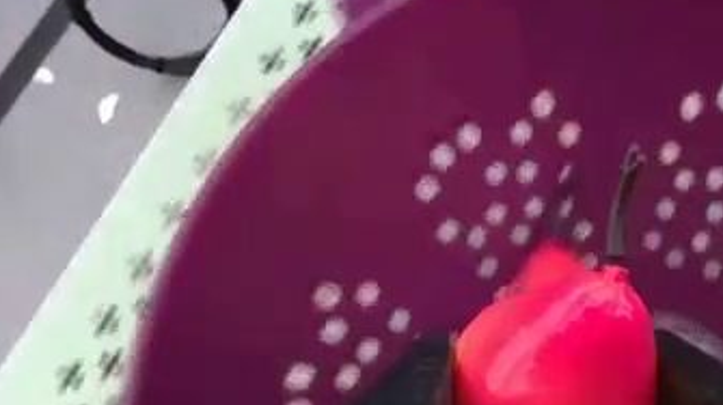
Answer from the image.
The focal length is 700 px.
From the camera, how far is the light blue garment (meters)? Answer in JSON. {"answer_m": null}
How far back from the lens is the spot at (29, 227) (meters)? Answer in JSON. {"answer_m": 1.429}
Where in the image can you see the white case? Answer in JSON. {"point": null}
